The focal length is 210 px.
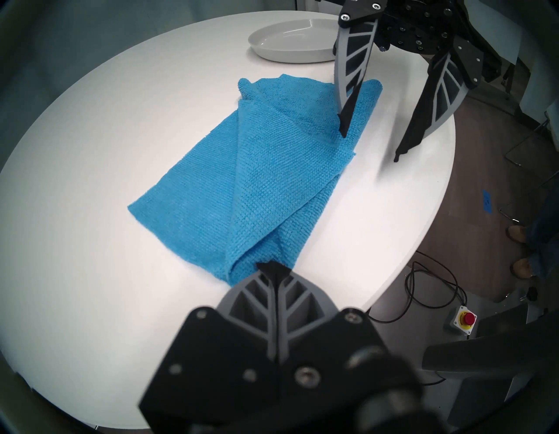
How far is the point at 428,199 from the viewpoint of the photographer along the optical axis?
13.3 centimetres

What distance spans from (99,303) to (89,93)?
482 millimetres

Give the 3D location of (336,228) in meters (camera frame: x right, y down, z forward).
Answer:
(0.036, 0.008, 0.130)

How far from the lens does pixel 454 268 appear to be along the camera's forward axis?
75.5 centimetres

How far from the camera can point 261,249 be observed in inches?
4.96

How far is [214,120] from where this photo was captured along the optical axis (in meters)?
0.213

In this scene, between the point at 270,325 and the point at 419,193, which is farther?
the point at 419,193

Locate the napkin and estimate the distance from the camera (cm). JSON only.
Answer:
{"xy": [257, 170], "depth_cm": 15.1}

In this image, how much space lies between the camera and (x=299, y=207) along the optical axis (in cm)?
13.7

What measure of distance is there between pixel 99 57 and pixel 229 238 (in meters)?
0.943

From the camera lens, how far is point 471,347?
0.377 metres

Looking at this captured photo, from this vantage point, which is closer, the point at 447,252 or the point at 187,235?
the point at 187,235

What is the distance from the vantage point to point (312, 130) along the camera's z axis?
0.178 meters

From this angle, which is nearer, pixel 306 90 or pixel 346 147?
pixel 346 147

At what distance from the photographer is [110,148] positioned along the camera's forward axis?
8.44 inches

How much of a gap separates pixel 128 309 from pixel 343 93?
0.188 meters

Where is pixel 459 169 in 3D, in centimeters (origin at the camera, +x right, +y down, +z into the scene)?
(99.8, -25.5, 103.5)

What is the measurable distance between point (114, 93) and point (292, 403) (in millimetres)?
473
